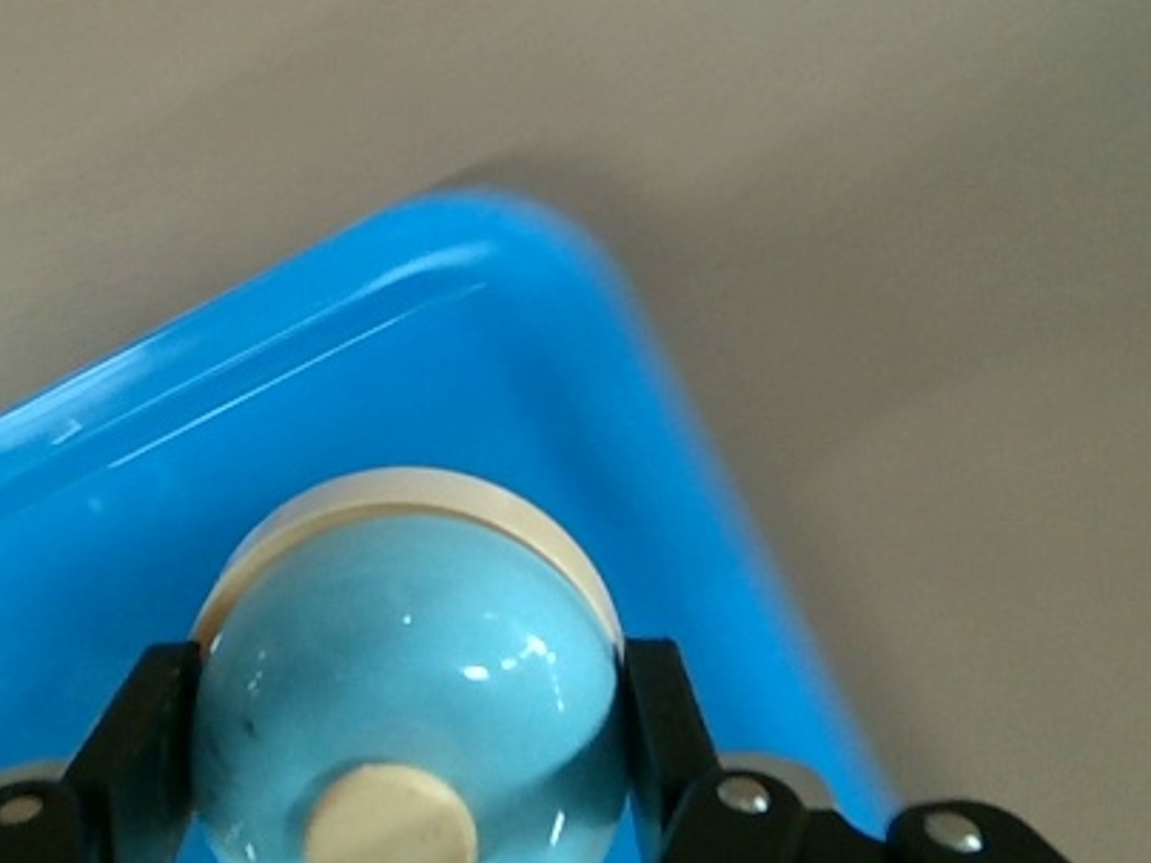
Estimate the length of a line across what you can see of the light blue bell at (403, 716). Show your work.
Real size ≈ 5.2 cm
Opposite edges: (195, 716), (616, 716)
Size in pixels = 616 - 195 = 421 px
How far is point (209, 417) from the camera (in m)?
0.262
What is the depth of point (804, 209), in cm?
25.1
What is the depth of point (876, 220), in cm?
25.1
